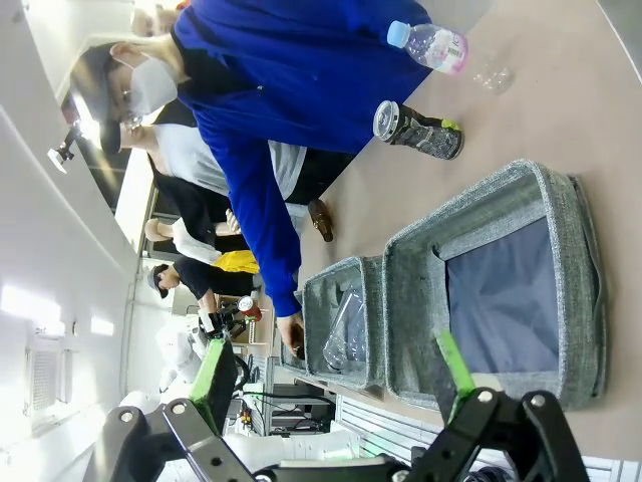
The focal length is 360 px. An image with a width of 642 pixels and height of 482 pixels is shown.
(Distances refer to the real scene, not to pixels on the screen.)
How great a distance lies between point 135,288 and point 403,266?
15.713ft

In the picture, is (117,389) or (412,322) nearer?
(412,322)

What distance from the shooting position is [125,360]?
14.003 feet

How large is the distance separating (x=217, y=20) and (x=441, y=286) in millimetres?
583

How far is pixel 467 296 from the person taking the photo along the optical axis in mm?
451

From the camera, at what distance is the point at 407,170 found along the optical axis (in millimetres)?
658

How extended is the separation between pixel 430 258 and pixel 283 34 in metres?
0.445

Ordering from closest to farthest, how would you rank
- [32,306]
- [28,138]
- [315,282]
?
[315,282]
[28,138]
[32,306]

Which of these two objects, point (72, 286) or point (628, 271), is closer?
point (628, 271)

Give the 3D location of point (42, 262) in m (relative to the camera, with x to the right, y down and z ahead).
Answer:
(-2.122, 0.111, 2.202)

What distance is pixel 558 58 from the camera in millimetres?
322

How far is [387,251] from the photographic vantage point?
0.507m

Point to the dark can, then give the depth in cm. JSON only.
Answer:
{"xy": [418, 131], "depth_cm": 48.2}

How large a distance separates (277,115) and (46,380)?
2.890 m

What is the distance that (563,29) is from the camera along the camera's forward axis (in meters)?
0.308

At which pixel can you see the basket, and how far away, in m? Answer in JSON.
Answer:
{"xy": [587, 270], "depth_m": 0.252}

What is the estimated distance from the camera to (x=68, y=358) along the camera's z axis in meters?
2.643

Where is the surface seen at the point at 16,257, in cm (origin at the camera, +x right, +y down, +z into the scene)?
(-205.0, 6.5, 183.8)

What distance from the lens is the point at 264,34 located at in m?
0.552
